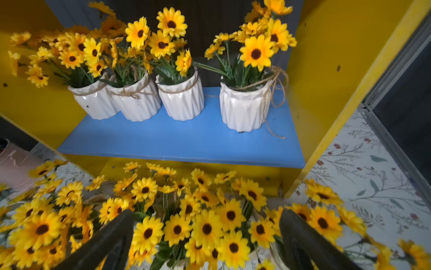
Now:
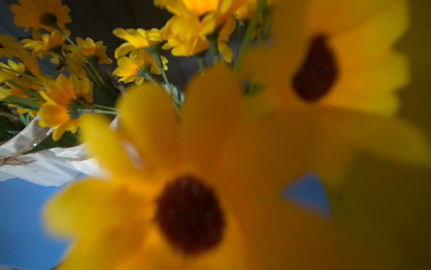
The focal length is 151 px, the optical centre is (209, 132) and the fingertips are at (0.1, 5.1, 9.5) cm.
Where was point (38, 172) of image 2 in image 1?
[138, 106]
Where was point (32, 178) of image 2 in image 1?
[132, 112]
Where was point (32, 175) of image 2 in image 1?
[134, 108]
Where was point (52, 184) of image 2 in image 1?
[139, 119]
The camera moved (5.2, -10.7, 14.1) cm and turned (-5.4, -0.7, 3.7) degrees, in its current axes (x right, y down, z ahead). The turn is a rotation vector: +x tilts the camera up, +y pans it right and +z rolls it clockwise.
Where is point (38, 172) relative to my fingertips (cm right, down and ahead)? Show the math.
Same point in image 1: (138, 106)
Lens distortion: small
With the camera's turn undone = (138, 106) rotated by (5.4, 0.7, -3.7) degrees = (137, 96)
Disparity in x = 137 - 38 = 99 px
Pixels from centre = 137 - 209 = -72 px
Depth = (focal length * move right - pixels from centre * move ahead) / disparity = (151 * 5.2 - (-72) * 14.1) / 99 = (785.2 - (-1015.2)) / 99 = 1800.4 / 99 = 18.2 cm
Right of the camera: about -20.5 cm
Down from the camera: about 4.5 cm
From the fingertips = (right, down, depth) - fingertips = (-20.5, 4.5, 18.2) - (0.1, 5.1, 9.5) = (-20.6, -0.6, 8.7) cm
Would the fingertips close on that exact spot? no
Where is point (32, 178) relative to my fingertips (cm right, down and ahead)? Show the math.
Same point in image 1: (132, 112)
Lens distortion: small
With the camera's turn undone = (132, 112) rotated by (5.4, 0.7, -3.7) degrees = (132, 103)
Disparity in x = 132 - 32 = 100 px
Pixels from centre = 132 - 209 = -77 px
Depth = (focal length * move right - pixels from centre * move ahead) / disparity = (151 * 5.2 - (-77) * 14.1) / 100 = (785.2 - (-1085.7)) / 100 = 1870.9 / 100 = 18.7 cm
Right of the camera: about -21.9 cm
Down from the camera: about 5.4 cm
From the fingertips = (right, down, depth) - fingertips = (-21.9, 5.4, 18.7) - (0.1, 5.1, 9.5) = (-22.0, 0.3, 9.2) cm
Would the fingertips close on that exact spot? no
